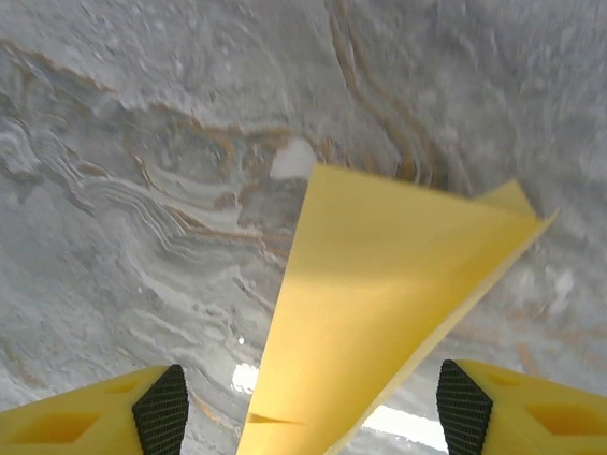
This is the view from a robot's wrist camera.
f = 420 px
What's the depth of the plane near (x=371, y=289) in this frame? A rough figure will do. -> 16 centimetres.
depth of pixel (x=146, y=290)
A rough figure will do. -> 18 centimetres.
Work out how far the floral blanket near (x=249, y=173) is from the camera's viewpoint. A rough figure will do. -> I can't answer that: there isn't a floral blanket in the photo.
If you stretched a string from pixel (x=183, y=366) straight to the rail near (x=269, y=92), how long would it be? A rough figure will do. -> I can't spot any rail.
